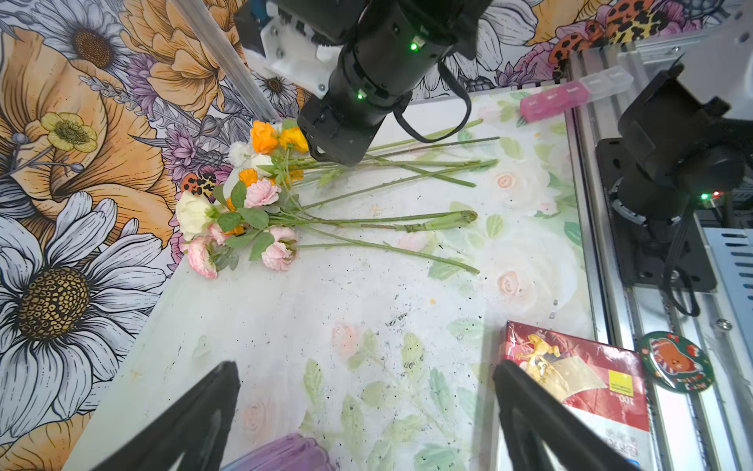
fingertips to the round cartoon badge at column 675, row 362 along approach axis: 4 inches
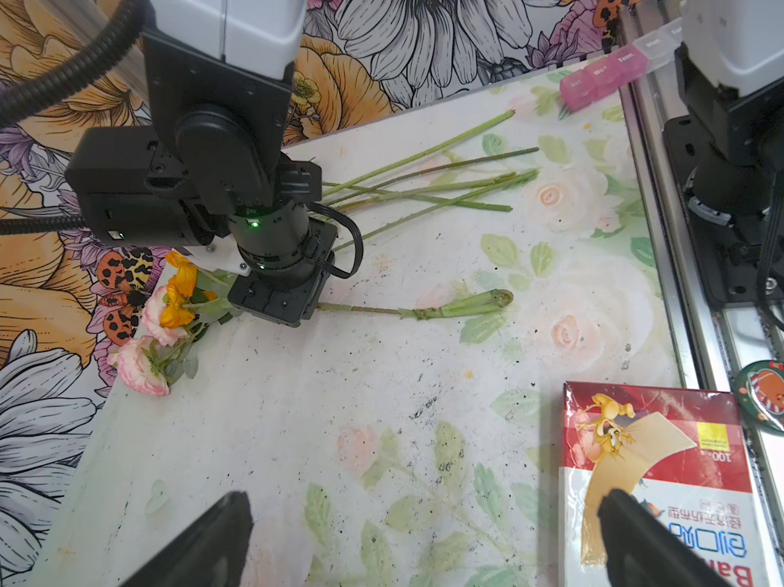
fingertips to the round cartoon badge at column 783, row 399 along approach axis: 5 inches
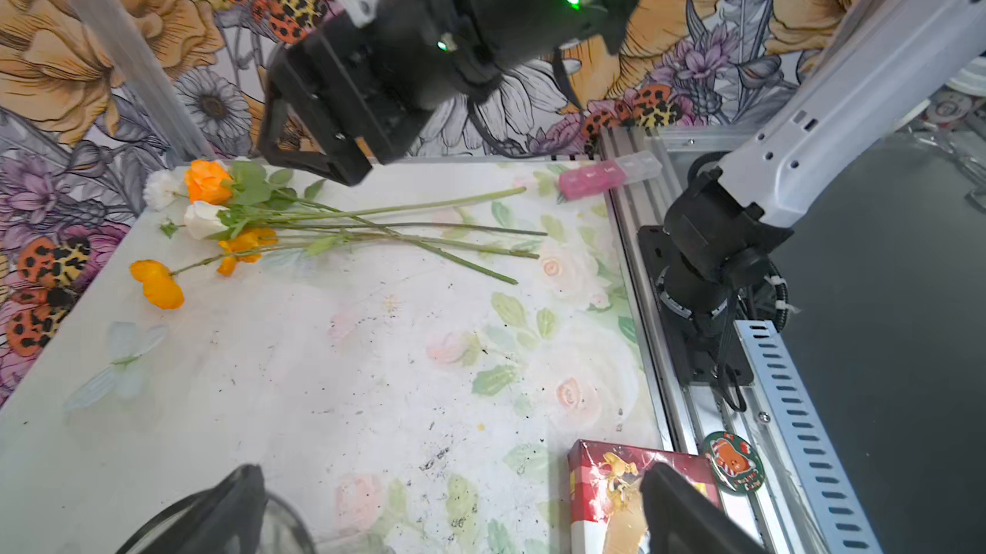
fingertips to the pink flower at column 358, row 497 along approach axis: 7 inches
